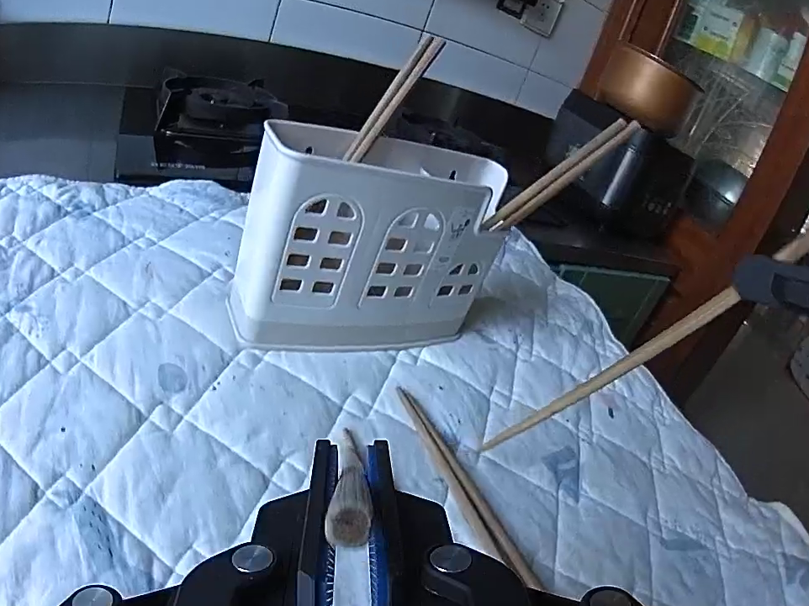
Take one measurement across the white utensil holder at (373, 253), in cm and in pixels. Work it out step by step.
Physical size ≈ 15.6 cm
Edge pixels: (351, 349), (390, 139)
Size in the image = √((390 - 351)² + (349 - 139)²) = 214 px
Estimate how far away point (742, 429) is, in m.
2.08
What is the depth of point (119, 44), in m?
0.80
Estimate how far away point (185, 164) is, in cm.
61.1
